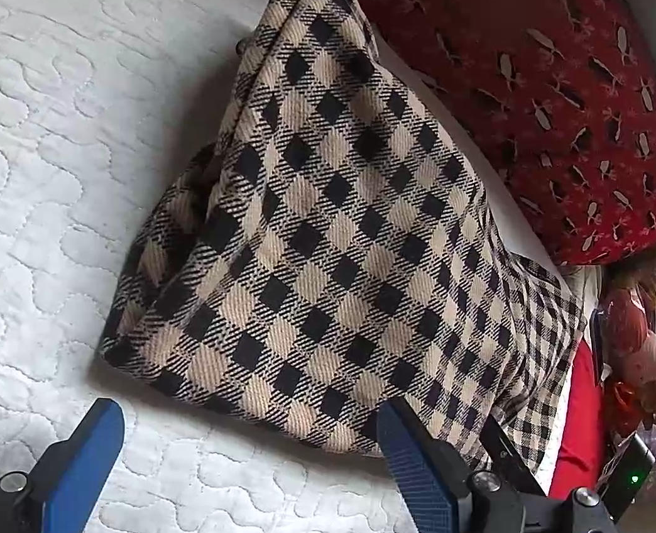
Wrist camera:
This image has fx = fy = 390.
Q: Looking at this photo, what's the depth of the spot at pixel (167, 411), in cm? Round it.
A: Approx. 14 cm
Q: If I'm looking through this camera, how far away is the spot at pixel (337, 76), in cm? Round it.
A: Approx. 17 cm
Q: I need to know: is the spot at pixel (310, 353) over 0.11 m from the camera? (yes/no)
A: Yes
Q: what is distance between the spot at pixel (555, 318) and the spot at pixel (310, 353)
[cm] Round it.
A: Approx. 29 cm
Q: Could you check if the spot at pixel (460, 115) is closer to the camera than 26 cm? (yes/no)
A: No
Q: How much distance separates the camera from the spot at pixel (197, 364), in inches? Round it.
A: Approx. 5 in
